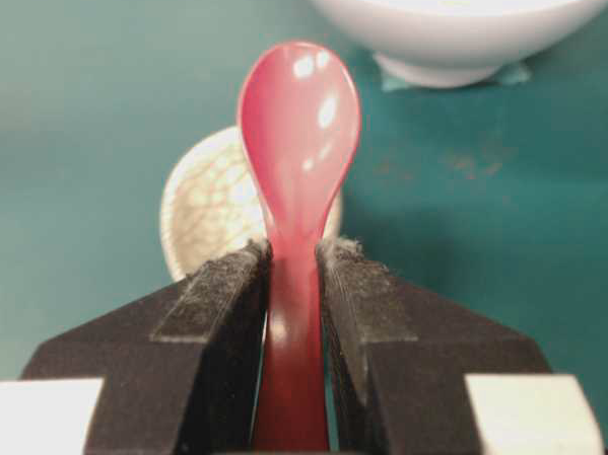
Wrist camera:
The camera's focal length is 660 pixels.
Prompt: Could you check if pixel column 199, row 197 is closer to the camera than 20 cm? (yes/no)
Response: No

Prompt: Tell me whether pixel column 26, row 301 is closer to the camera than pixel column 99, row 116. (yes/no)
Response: Yes

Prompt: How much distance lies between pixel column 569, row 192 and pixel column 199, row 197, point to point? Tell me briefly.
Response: Approximately 15.3 cm.

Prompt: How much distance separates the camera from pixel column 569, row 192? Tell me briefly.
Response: Around 27.5 cm.

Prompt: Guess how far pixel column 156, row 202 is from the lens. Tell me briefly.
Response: Close to 27.9 cm.

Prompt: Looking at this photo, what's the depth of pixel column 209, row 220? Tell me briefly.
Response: It's 25.2 cm away.

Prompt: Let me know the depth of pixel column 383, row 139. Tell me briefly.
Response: Somewhere near 29.7 cm.

